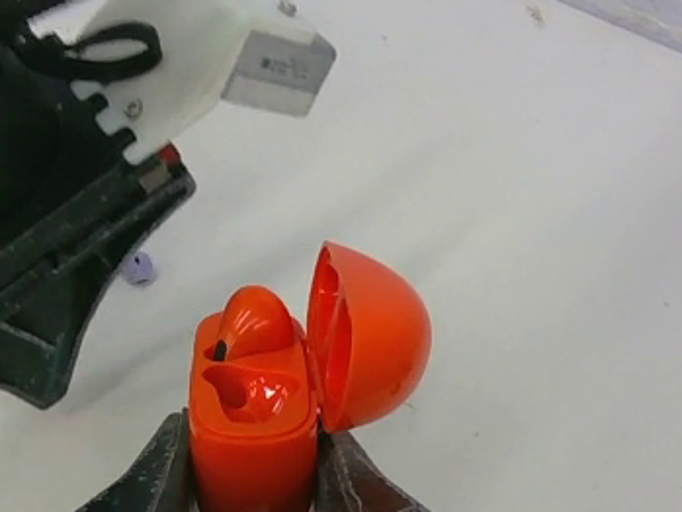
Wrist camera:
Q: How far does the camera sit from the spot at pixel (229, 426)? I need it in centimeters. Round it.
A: 11 cm.
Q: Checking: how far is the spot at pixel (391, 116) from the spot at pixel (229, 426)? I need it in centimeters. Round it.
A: 41 cm.
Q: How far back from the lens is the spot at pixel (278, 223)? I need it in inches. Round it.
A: 16 in.
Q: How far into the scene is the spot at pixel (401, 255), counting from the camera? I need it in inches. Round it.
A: 16 in.
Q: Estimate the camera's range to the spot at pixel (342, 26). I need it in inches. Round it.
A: 23 in.
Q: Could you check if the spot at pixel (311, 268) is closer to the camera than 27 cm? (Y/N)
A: N.
